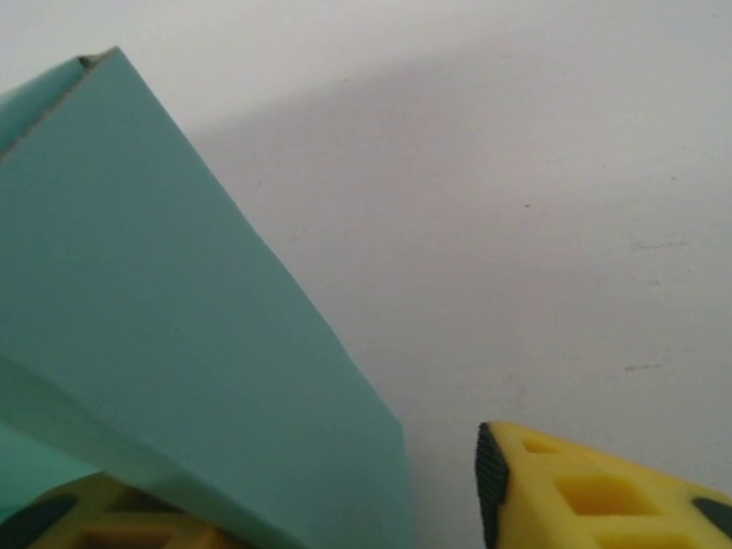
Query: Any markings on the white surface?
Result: a few small dark specks and scuffs
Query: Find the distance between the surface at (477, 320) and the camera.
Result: 13.6 cm
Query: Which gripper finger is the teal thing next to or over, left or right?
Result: The teal thing is over the left gripper finger, partly covering it.
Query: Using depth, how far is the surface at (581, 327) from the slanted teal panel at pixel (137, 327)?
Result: 11.1 cm
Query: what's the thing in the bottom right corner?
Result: a yellow gripper finger with a dark pad
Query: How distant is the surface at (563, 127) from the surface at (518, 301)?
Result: 5.6 cm
